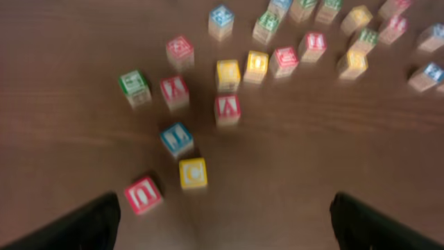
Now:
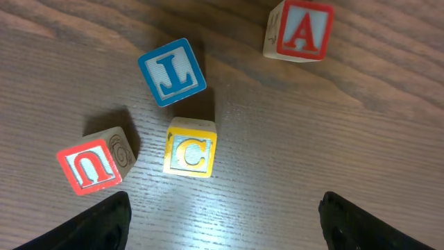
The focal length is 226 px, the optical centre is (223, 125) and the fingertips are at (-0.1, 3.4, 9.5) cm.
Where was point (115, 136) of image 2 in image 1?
[151, 180]
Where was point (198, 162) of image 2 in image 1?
[198, 177]
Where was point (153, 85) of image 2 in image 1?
[168, 143]
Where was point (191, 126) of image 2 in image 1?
[191, 160]
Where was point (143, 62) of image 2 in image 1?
[162, 135]
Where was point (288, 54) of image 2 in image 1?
[225, 117]
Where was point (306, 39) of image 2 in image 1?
[230, 109]
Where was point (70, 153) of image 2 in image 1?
[131, 189]
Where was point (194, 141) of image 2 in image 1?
[194, 166]
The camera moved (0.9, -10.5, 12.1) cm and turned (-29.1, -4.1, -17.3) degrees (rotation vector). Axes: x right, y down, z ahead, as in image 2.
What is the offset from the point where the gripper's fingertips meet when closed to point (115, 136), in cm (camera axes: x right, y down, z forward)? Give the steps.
Match in image 1: (151, 180)
Lens distortion: small
With the camera's turn undone = (151, 180) rotated by (29.1, 4.1, 17.3) degrees = (171, 42)
Disparity in y = 42 - 136 = -94 px
Pixels from centre = 42 - 125 = -83 px
Depth = (focal length * move down - pixels from centre * move ahead) / disparity = (226 * (-10.5) - (-83) * 12.1) / (-94) = (-2373 - (-1004.3)) / (-94) = -1368.7 / (-94) = 14.6 cm
Right of the camera = (x - centre x) * depth / focal length = (115 - 223) * 14.6 / 226 = -7.0 cm
Down from the camera = (y - centre y) * depth / focal length = (136 - 125) * 14.6 / 226 = 0.7 cm
From the fingertips = (right, down, depth) - fingertips = (-7.0, 0.7, 14.6) - (-0.1, 3.4, 9.5) = (-6.9, -2.7, 5.1) cm
Between the fingers? no
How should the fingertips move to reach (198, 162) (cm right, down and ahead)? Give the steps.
Match in image 1: (198, 177)
Lens distortion: small
With the camera's turn undone = (198, 177) rotated by (29.1, 4.1, 17.3) degrees = (217, 54)
Disparity in y = 54 - 162 = -108 px
Pixels from centre = 54 - 125 = -71 px
Depth = (focal length * move down - pixels from centre * move ahead) / disparity = (226 * (-10.5) - (-71) * 12.1) / (-108) = (-2373 - (-859.1)) / (-108) = -1513.9 / (-108) = 14.0 cm
Right of the camera = (x - centre x) * depth / focal length = (198 - 223) * 14.0 / 226 = -1.5 cm
Down from the camera = (y - centre y) * depth / focal length = (162 - 125) * 14.0 / 226 = 2.3 cm
From the fingertips = (right, down, depth) - fingertips = (-1.5, 2.3, 14.0) - (-0.1, 3.4, 9.5) = (-1.4, -1.1, 4.5) cm
Between the fingers? no
